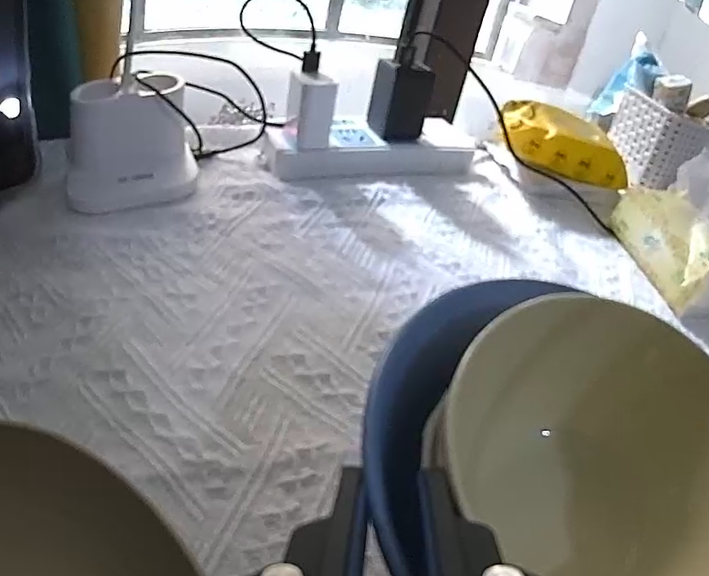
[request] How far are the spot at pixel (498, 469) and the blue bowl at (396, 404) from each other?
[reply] 2.0 inches
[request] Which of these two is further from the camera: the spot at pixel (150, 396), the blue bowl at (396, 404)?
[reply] the spot at pixel (150, 396)
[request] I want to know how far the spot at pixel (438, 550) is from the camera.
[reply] 3.2 inches
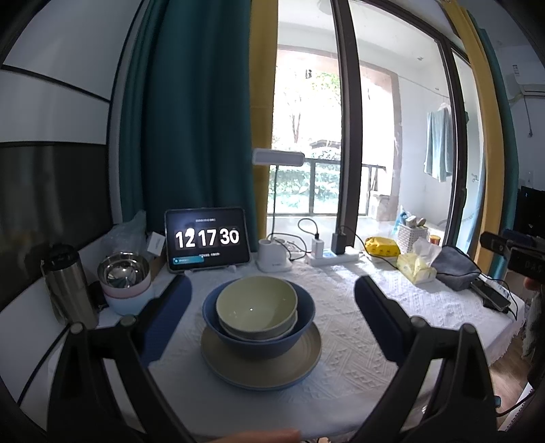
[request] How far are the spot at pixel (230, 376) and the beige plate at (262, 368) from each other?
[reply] 2.1 inches
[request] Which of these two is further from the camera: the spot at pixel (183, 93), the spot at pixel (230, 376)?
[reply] the spot at pixel (183, 93)
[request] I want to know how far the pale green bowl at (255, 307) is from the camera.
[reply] 12.6 inches
